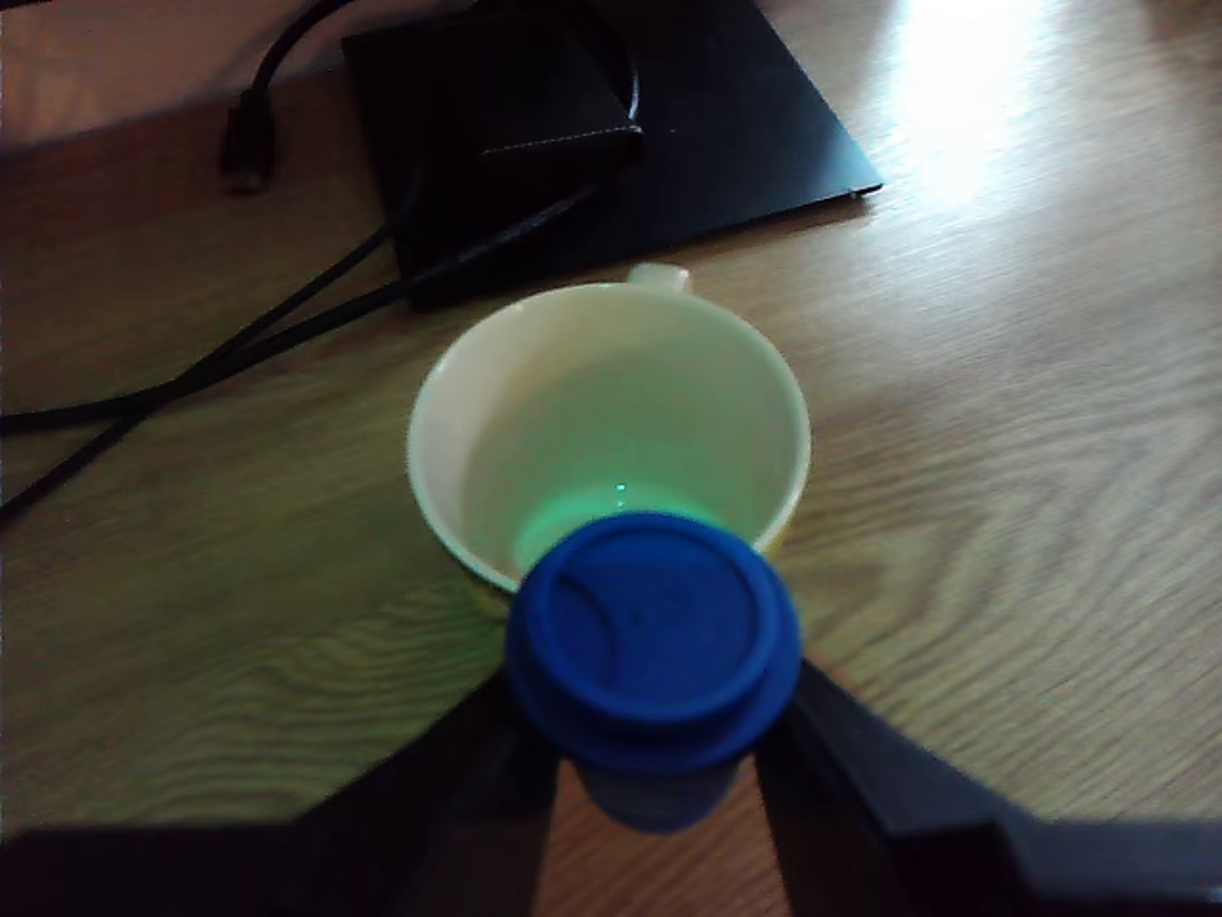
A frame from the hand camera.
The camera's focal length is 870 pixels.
<question>With image rows numbered from the top starting at zero, is the row number of the coffee cup larger than that of the blue coffee capsule at (650, 648)?</question>
<answer>No</answer>
<question>Pushing a blind up over this picture from the bottom, which disappears first: the blue coffee capsule at (650, 648) or the coffee cup?</question>
<answer>The blue coffee capsule</answer>
